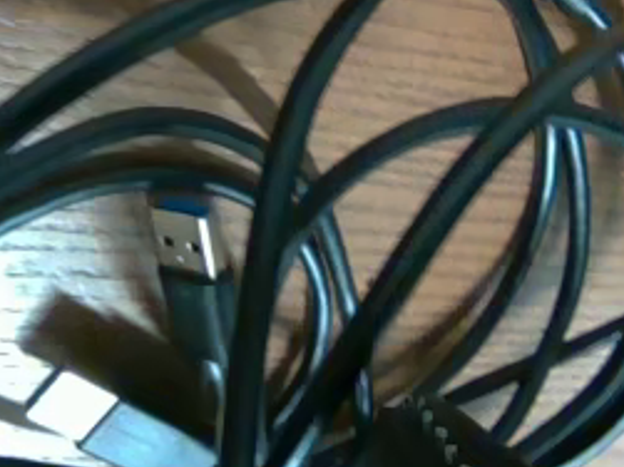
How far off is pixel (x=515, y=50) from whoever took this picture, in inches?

About 6.8 inches.

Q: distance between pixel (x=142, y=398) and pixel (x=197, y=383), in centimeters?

About 1.2 centimeters.

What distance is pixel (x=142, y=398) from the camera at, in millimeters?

About 166 millimeters.

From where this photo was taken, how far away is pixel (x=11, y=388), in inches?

About 6.0 inches.

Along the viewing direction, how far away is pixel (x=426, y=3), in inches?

About 6.2 inches.

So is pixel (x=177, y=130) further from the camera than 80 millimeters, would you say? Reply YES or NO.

YES.

